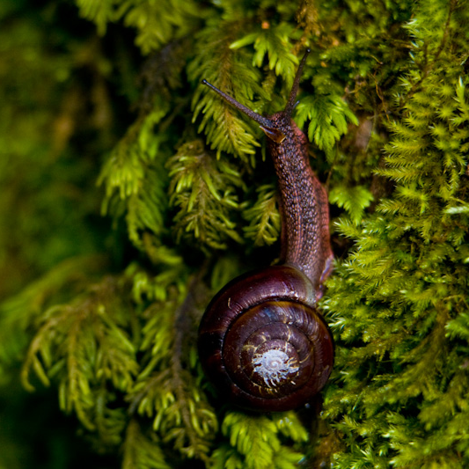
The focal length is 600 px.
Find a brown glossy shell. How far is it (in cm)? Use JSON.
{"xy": [261, 333], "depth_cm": 9.4}
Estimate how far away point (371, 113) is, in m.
0.10
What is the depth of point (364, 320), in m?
0.10
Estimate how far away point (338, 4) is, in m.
0.10
